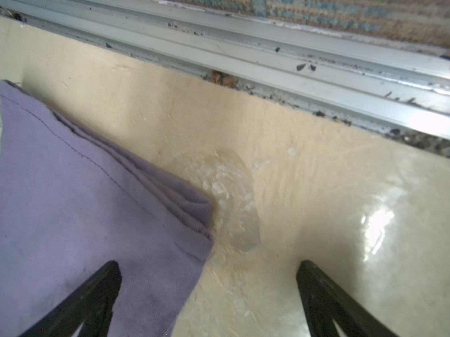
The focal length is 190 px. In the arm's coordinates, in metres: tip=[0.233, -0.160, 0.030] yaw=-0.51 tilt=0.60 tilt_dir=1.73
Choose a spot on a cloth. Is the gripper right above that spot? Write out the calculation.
Cloth: pixel (85, 206)
Where the gripper would land: (223, 257)
Gap right in the image ≈ -0.106 m
Gap up in the image ≈ 0.022 m
Image right, in the arm's axes = (cos(yaw), sin(yaw)) = (cos(-0.51), sin(-0.51)) = (0.873, -0.488)
Image up, in the arm's axes = (-sin(yaw), cos(yaw)) = (0.488, 0.873)
Move = gap right · image right + gap up · image up = -0.106 · (0.873, -0.488) + 0.022 · (0.488, 0.873) = (-0.082, 0.071) m
New position = tip + move = (0.233, -0.160) + (-0.082, 0.071) = (0.151, -0.089) m
Length of the move = √((-0.082)² + 0.071²) = 0.108 m
Lined up (within 0.02 m)? 0.108 ≥ 0.02, so no
